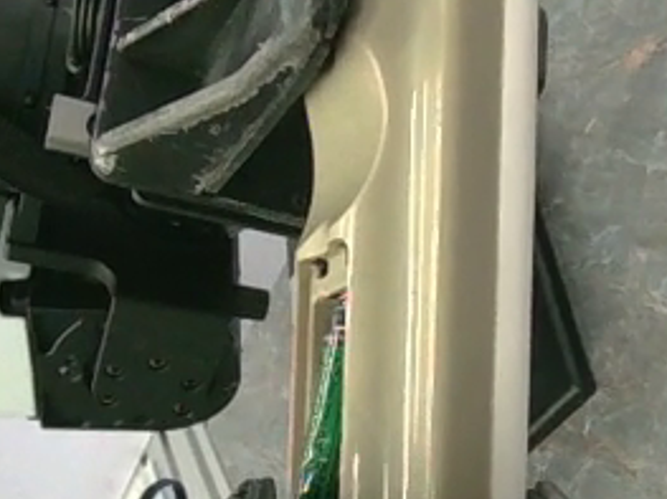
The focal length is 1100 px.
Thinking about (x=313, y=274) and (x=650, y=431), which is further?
(x=650, y=431)

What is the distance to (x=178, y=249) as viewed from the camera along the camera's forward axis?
0.338 m

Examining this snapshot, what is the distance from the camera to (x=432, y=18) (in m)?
0.139

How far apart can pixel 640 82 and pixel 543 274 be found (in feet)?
0.303

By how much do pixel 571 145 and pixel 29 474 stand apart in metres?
0.528

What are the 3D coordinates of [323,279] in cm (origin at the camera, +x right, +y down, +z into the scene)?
(-0.1, 0.5, 15.4)

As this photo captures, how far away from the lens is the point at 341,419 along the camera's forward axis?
14.3 centimetres

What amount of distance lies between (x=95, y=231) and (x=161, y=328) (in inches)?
1.37

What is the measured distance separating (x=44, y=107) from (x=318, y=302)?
0.553 feet

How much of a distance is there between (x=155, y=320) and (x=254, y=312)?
36 millimetres

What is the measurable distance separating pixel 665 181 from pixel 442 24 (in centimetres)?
31.6

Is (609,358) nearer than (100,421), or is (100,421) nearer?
(100,421)

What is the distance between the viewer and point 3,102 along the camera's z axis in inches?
11.72

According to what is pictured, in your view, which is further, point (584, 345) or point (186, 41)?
point (584, 345)

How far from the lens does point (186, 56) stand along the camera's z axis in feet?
0.683

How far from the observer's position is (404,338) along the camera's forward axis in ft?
0.429

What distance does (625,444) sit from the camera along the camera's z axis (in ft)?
1.296

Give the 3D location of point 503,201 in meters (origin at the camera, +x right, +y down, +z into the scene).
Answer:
(0.021, -0.006, 0.133)

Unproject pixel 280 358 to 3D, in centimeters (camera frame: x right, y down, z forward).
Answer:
(-3.2, 7.0, 69.7)

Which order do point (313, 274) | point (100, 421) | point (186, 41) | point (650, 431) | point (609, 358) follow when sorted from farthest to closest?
point (609, 358), point (650, 431), point (100, 421), point (186, 41), point (313, 274)

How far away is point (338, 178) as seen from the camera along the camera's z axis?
0.153 metres

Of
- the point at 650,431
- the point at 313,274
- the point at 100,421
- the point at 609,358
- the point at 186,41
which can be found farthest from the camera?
the point at 609,358

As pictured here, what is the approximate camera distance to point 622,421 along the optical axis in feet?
1.312
